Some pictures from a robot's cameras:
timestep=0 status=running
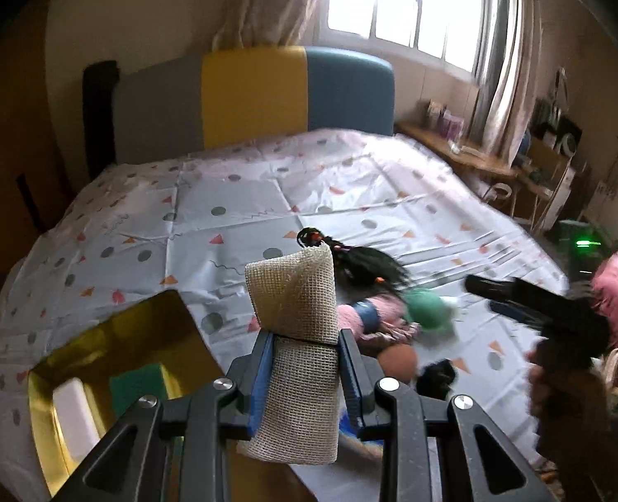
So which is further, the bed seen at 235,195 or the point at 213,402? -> It would be the bed seen at 235,195.
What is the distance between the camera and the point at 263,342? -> Approximately 10.2 cm.
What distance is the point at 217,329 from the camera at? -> Its depth is about 28.8 cm.
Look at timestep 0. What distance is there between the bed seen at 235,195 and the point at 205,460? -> I'd say 53.1 cm.
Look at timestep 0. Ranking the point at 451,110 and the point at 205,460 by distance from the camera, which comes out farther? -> The point at 451,110 is the farther one.
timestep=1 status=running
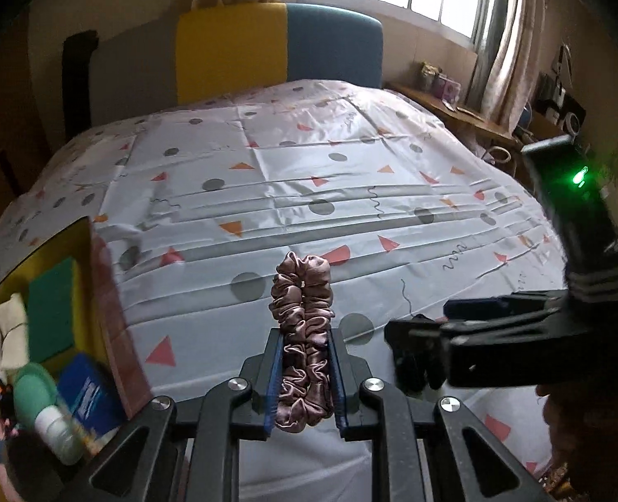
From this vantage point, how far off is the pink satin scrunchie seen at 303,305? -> The camera is 12.2 cm from the pink satin scrunchie seen at 303,305.
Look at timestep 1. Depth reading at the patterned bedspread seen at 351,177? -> About 35.3 cm.
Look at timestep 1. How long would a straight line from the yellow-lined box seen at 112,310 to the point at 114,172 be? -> Best guess: 31.7 cm.
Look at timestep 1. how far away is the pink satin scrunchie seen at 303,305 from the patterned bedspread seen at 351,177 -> About 27.4 cm apart.
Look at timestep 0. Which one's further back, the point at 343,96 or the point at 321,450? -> It's the point at 343,96.
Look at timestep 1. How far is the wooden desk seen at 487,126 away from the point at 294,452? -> About 127.7 cm.
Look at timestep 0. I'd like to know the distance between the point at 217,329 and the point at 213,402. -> About 24.6 cm, straight-line.
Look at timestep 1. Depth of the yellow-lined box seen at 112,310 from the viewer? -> It's about 15.4 cm away.
